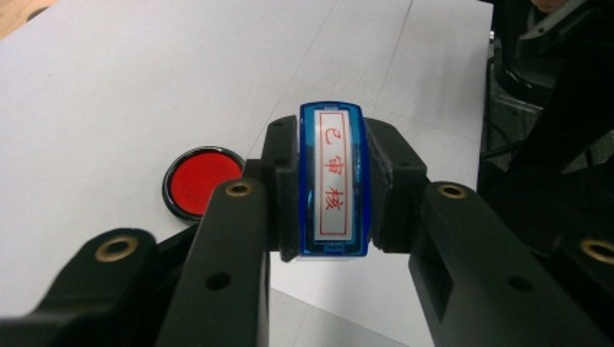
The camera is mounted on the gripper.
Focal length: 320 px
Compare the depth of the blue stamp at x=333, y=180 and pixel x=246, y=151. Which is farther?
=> Pixel x=246, y=151.
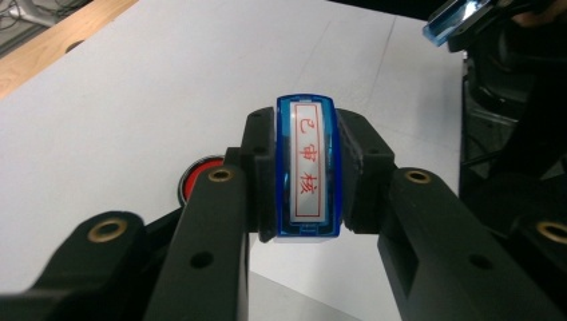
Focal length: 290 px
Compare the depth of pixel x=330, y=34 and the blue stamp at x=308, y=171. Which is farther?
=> Pixel x=330, y=34.
